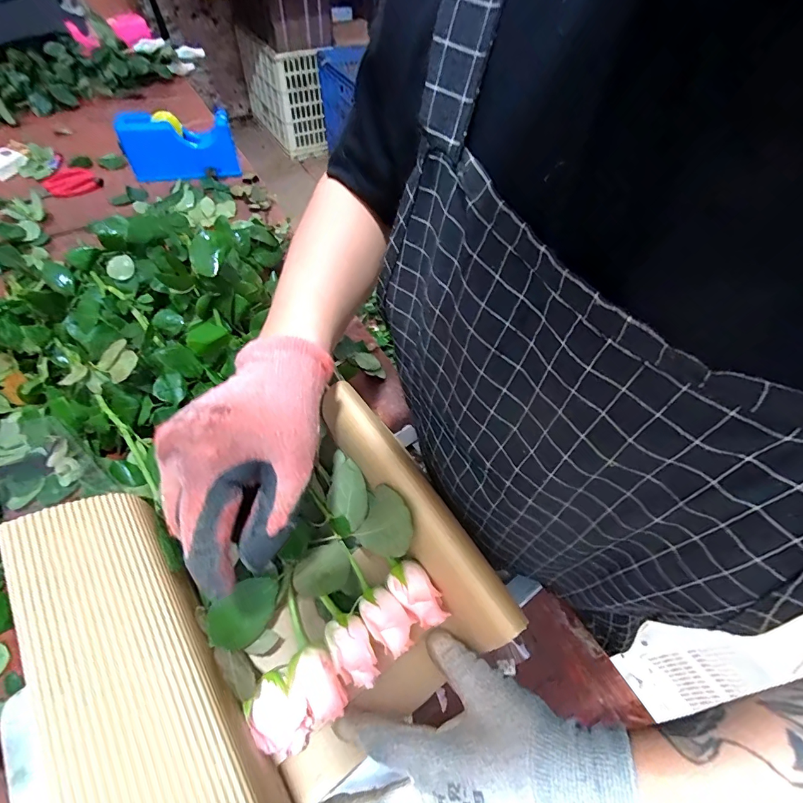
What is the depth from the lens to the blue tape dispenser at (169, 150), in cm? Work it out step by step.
Edge pixels: (120, 147), (235, 144)
Physical span across the line of sight ≈ 22.2 cm
Span in pixels = sqrt((235 - 120)^2 + (147 - 144)^2) = 115 px
Focal length ≈ 410 px
Depth = focal length * physical span / span in pixels = 410 * 22.2 / 115 = 79.1 cm
